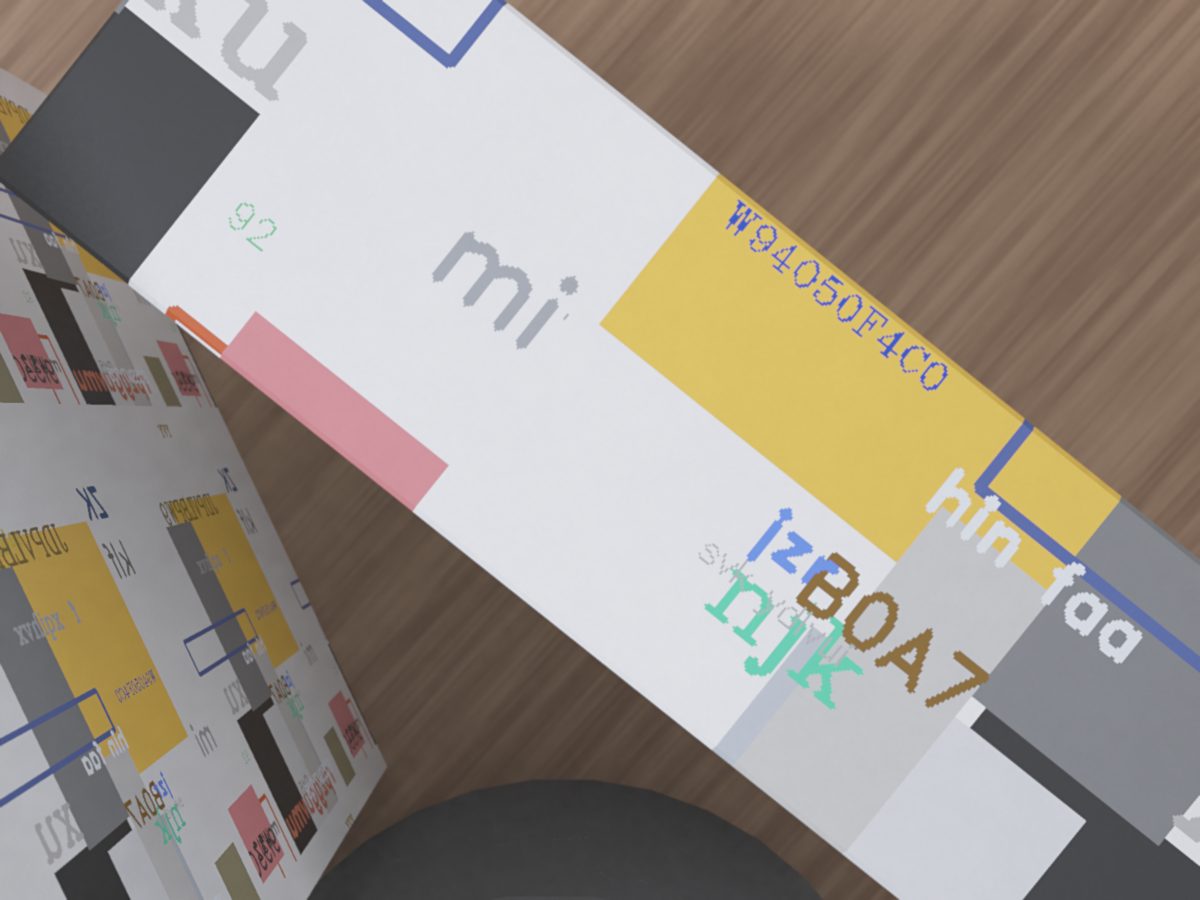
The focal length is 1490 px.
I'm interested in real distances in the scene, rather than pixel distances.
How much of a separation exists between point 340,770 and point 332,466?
0.076m

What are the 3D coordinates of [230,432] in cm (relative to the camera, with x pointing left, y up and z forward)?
(8.8, 0.4, 35.6)

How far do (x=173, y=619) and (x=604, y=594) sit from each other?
0.098 metres

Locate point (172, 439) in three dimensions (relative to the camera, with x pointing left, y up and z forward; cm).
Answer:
(8.8, 0.2, 30.6)

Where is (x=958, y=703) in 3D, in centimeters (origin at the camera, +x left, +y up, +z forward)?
(-4.7, -3.3, 19.5)

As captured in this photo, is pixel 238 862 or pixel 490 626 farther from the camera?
pixel 490 626

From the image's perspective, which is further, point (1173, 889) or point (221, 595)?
point (221, 595)

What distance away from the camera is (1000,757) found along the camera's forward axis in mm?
195

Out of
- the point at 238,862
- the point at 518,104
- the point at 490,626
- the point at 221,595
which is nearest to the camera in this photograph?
the point at 518,104

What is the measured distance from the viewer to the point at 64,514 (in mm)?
231

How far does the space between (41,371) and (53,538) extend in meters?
0.040

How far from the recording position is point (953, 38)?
35.4cm

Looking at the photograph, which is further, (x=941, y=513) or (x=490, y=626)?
(x=490, y=626)

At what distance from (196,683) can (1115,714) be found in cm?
14.9

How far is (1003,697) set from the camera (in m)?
0.195

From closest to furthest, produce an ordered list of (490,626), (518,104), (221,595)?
1. (518,104)
2. (221,595)
3. (490,626)

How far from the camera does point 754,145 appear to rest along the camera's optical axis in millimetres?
354

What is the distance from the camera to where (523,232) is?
0.636 ft

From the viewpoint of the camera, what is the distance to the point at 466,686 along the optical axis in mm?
357

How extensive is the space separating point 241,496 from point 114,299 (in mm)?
54

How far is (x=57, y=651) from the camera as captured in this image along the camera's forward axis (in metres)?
0.206

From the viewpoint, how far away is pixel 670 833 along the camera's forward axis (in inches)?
12.60

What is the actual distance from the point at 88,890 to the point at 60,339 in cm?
11.6
